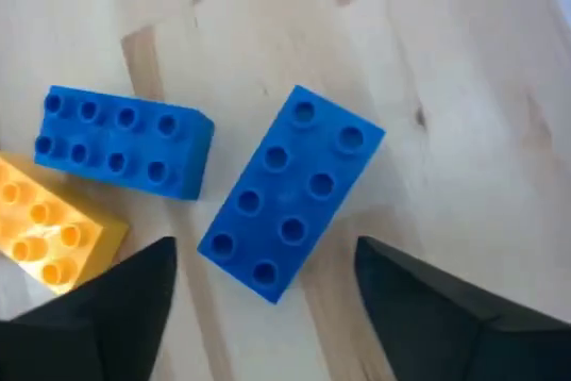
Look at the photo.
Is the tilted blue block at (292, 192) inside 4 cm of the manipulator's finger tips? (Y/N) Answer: Y
